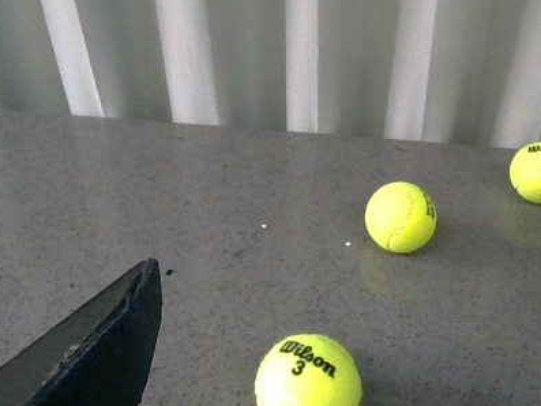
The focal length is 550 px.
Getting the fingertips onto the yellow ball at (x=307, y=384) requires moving 0.9 inches to the left, 8.0 inches down and 5.4 inches forward.
